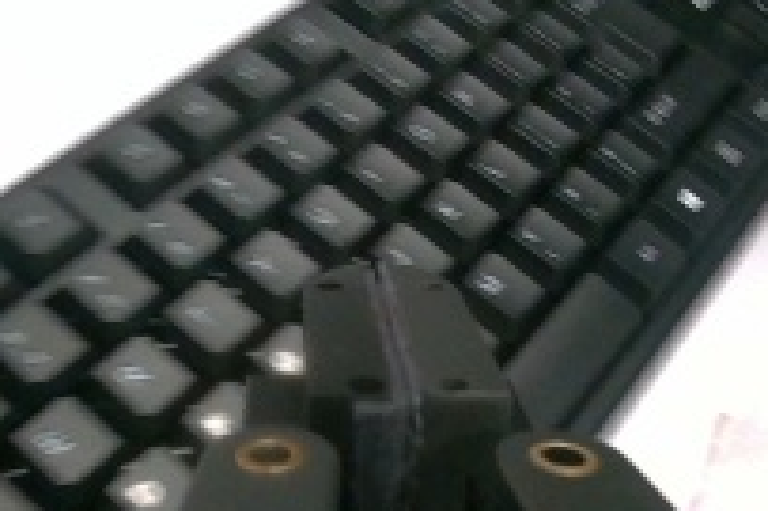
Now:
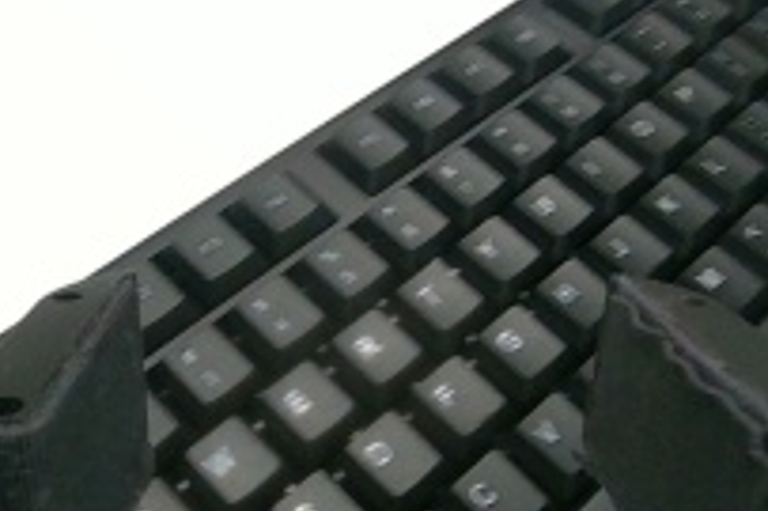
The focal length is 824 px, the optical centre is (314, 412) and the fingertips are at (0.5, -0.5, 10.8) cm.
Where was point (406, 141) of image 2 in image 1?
[179, 153]
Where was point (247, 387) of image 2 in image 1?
[0, 431]
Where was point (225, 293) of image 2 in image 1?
out of view
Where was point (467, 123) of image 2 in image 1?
[243, 131]
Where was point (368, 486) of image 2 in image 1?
out of view
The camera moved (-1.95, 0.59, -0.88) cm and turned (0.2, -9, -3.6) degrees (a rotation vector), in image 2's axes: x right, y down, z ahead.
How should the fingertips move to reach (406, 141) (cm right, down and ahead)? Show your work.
Same point in image 1: (179, 153)
Lens distortion: small
Corrected for the turn = (179, 153) rotated by (-0.2, 9, 3.6) degrees = (326, 155)
Parallax in x = 326 - 406 = -80 px
Pixels from centre = 326 - 314 = 12 px
Depth = (focal length * move right - pixels from centre * move ahead) / parallax = (824 * (-1.95) - 12 * (-0.88)) / (-80) = (-1606.8 - (-10.56)) / (-80) = -1596.24 / (-80) = 20.0 cm
Right of the camera = (x - centre x) * depth / focal length = (406 - 314) * 20.0 / 824 = 2.2 cm
Down from the camera = (y - centre y) * depth / focal length = (141 - 412) * 20.0 / 824 = -6.6 cm
Offset = (right, down, depth) - fingertips = (2.2, -6.6, 20.0) - (0.5, -0.5, 10.8) = (1.7, -6.1, 9.2) cm
Between the fingers? no
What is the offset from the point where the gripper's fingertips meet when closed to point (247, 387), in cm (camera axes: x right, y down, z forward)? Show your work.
Same point in image 1: (0, 431)
Lens distortion: small
Corrected for the turn = (0, 431) rotated by (-0.2, 9, 3.6) degrees = (140, 418)
Parallax in x = 140 - 247 = -107 px
Pixels from centre = 140 - 314 = -174 px
Depth = (focal length * move right - pixels from centre * move ahead) / parallax = (824 * (-1.95) - (-174) * (-0.88)) / (-107) = (-1606.8 - 153.12) / (-107) = -1759.92 / (-107) = 16.4 cm
Right of the camera = (x - centre x) * depth / focal length = (247 - 314) * 16.4 / 824 = -1.3 cm
Down from the camera = (y - centre y) * depth / focal length = (387 - 412) * 16.4 / 824 = -0.5 cm
Offset = (right, down, depth) - fingertips = (-1.3, -0.5, 16.4) - (0.5, -0.5, 10.8) = (-1.8, 0.0, 5.6) cm
Between the fingers? no
